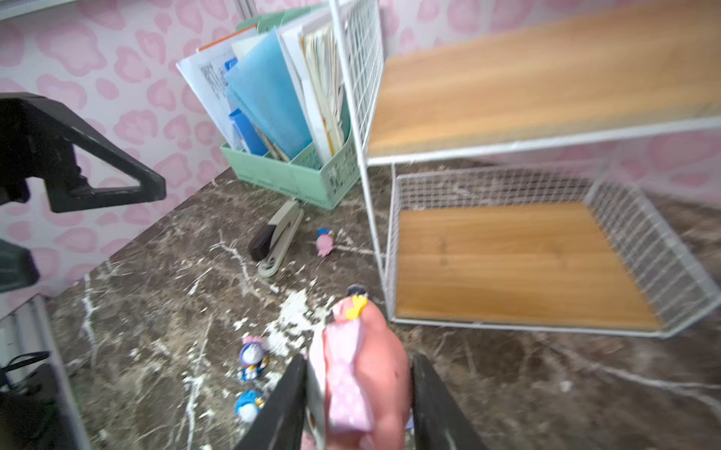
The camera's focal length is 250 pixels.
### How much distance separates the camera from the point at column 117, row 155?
15.2 centimeters.

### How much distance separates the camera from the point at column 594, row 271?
32.5 centimeters.

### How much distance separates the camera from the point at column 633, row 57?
17.4 centimeters.

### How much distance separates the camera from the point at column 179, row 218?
61.1 centimeters.

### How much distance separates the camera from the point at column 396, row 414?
7.6 centimeters.

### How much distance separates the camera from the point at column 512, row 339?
30.6 centimeters.

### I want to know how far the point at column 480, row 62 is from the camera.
22.9 centimeters.

